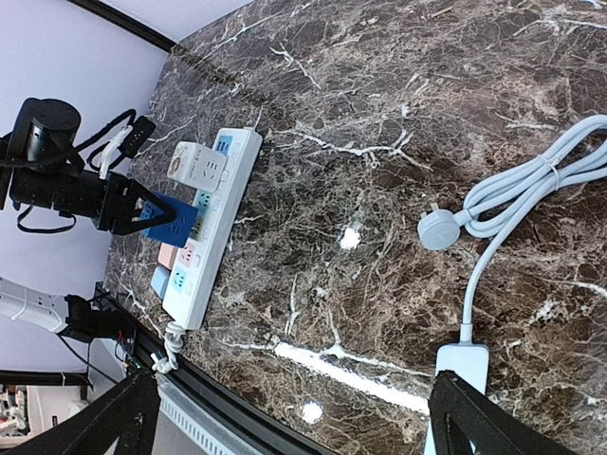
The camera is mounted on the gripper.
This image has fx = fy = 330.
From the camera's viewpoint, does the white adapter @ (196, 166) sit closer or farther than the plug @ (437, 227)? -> Farther
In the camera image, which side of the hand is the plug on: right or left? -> Right
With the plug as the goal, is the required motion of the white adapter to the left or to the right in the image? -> Right
